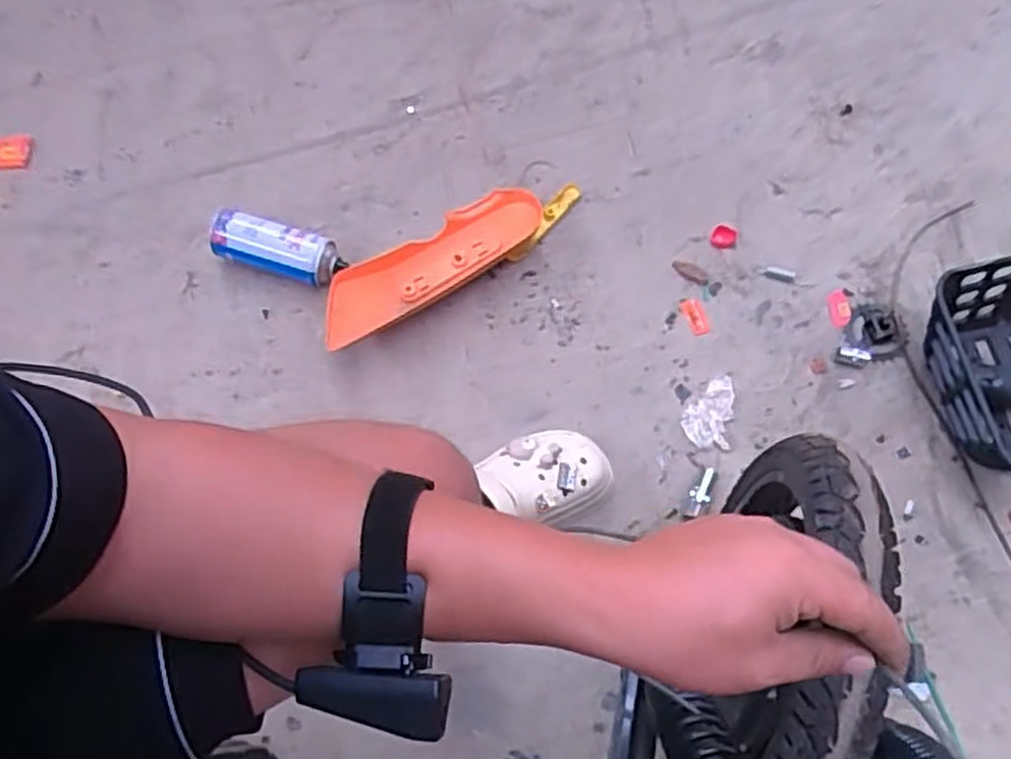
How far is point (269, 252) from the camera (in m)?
0.98
